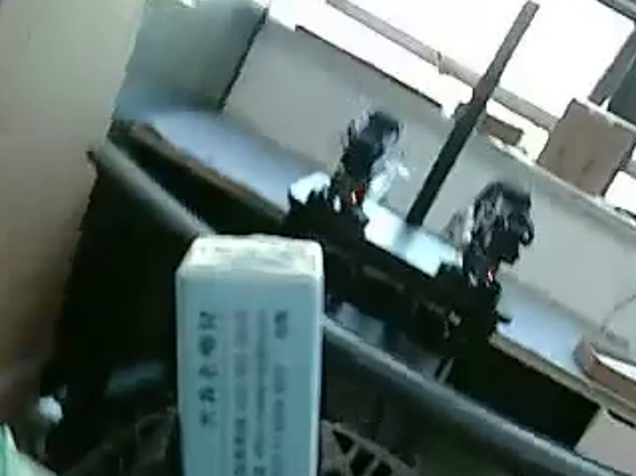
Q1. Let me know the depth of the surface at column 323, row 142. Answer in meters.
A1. 2.193m

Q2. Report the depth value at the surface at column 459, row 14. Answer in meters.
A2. 2.181m

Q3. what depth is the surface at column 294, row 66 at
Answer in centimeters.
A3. 218.8cm

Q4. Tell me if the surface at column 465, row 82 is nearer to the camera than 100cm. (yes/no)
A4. no

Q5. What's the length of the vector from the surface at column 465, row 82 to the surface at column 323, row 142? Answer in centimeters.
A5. 36.4cm

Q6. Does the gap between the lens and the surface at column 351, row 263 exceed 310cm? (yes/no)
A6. no

